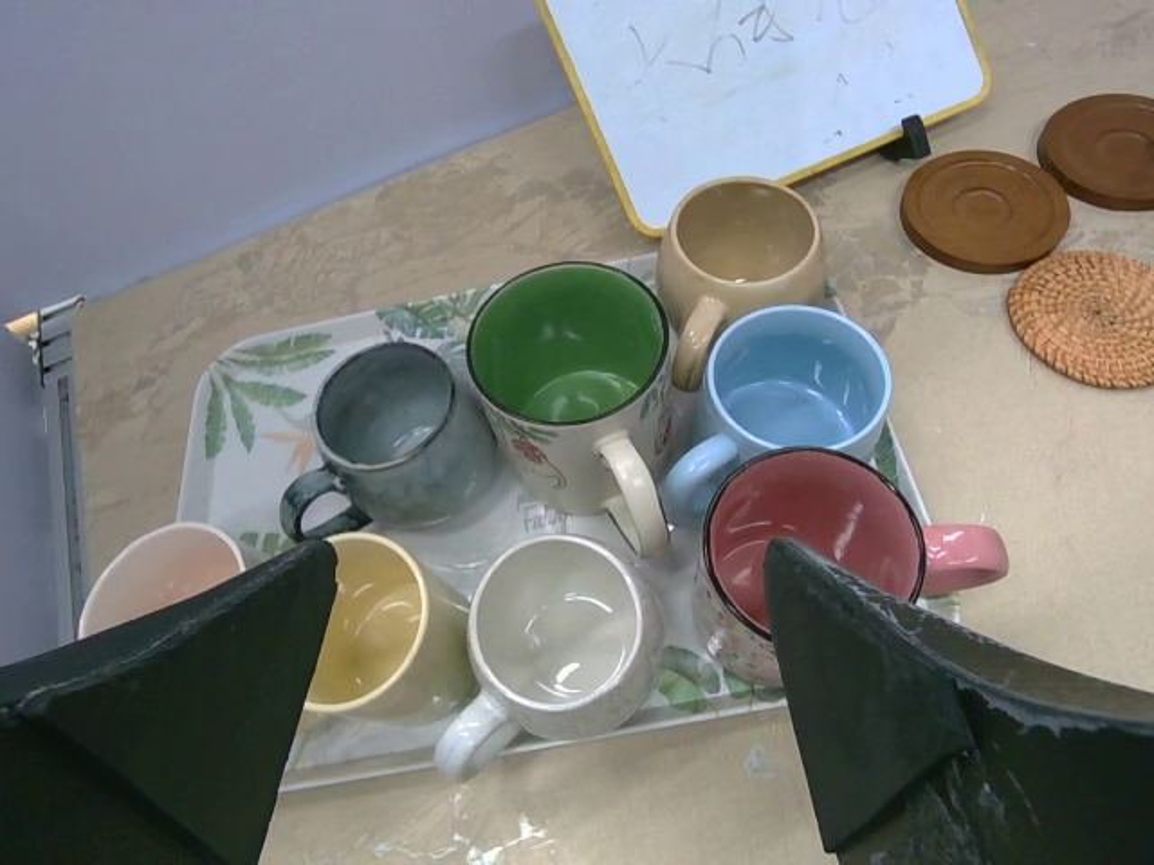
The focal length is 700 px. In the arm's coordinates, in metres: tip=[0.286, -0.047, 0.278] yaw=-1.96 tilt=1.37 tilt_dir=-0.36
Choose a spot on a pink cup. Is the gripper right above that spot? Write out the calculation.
Pink cup: pixel (815, 496)
Spot straight below the gripper: (628, 715)
Error right in the image ≈ 0.091 m
Error up in the image ≈ 0.085 m
Image right, in the arm's axes = (cos(yaw), sin(yaw)) = (cos(-1.96), sin(-1.96)) = (-0.379, -0.925)
Image up, in the arm's axes = (-sin(yaw), cos(yaw)) = (0.925, -0.379)
Move = error right × image right + error up × image up = 0.091 × (-0.379, -0.925) + 0.085 × (0.925, -0.379) = (0.044, -0.116) m
Target = tip + move = (0.286, -0.047) + (0.044, -0.116) = (0.330, -0.163) m
Distance to move = √(0.044² + (-0.116)²) = 0.124 m
Lined up (within 0.02 m)? 0.124 ≥ 0.02, so no
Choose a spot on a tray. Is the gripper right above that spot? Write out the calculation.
Tray: pixel (249, 433)
Spot straight below the gripper: (628, 715)
Error right in the image ≈ -0.261 m
Error up in the image ≈ 0.199 m
Image right, in the arm's axes = (cos(yaw), sin(yaw)) = (cos(-1.96), sin(-1.96)) = (-0.379, -0.925)
Image up, in the arm's axes = (-sin(yaw), cos(yaw)) = (0.925, -0.379)
Move = error right × image right + error up × image up = -0.261 × (-0.379, -0.925) + 0.199 × (0.925, -0.379) = (0.283, 0.166) m
Target = tip + move = (0.286, -0.047) + (0.283, 0.166) = (0.569, 0.119) m
Distance to move = √(0.283² + 0.166²) = 0.328 m
Lined up (within 0.02 m)? 0.328 ≥ 0.02, so no
